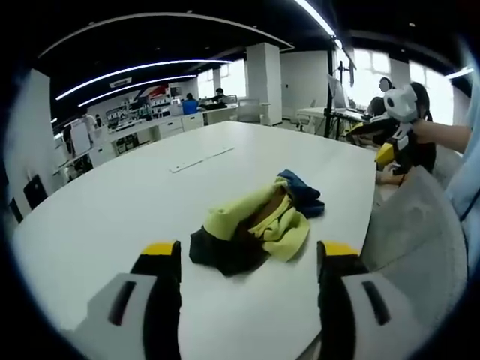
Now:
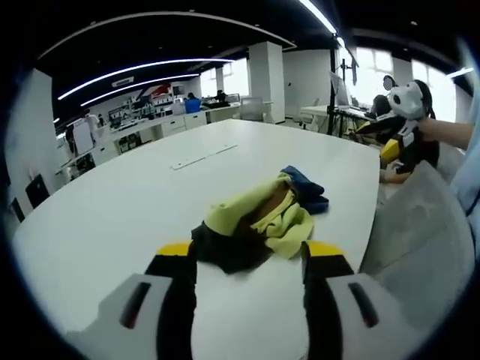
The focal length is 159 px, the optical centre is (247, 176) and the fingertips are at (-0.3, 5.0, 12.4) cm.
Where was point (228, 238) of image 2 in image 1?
[227, 243]
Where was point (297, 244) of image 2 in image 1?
[294, 247]
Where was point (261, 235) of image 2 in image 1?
[258, 239]
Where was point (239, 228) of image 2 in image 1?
[237, 232]
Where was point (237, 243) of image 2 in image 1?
[235, 247]
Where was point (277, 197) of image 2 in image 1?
[274, 202]
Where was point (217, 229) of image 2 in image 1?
[216, 233]
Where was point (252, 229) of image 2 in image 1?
[250, 233]
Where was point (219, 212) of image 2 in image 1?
[218, 217]
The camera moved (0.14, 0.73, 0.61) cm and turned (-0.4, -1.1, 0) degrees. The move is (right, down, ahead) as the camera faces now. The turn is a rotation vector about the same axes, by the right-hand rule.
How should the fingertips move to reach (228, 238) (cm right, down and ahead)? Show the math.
Same point in image 1: (227, 243)
Lens distortion: small
With the camera's turn undone = (227, 243) rotated by (0.4, 1.1, 0) degrees = (230, 242)
Disparity in y = 242 − 238 = 4 px, too small to triangulate
Depth ≈ 20.9 cm
Right of the camera ≈ -2.6 cm
Down from the camera ≈ 8.8 cm
Offset = (right, down, depth) − fingertips = (-2.6, 8.8, 20.9) − (-0.3, 5.0, 12.4) = (-2.3, 3.8, 8.5) cm
Is that point where the fingertips would close? no
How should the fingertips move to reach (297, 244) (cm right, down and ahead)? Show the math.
Same point in image 1: (294, 247)
Lens distortion: small
With the camera's turn undone = (294, 247) rotated by (0.4, 1.1, 0) degrees = (297, 246)
Disparity in y = 246 − 244 = 2 px, too small to triangulate
Depth ≈ 21.8 cm
Right of the camera ≈ 7.7 cm
Down from the camera ≈ 10.4 cm
Offset = (right, down, depth) − fingertips = (7.7, 10.4, 21.8) − (-0.3, 5.0, 12.4) = (8.0, 5.4, 9.4) cm
Is that point where the fingertips would close? no
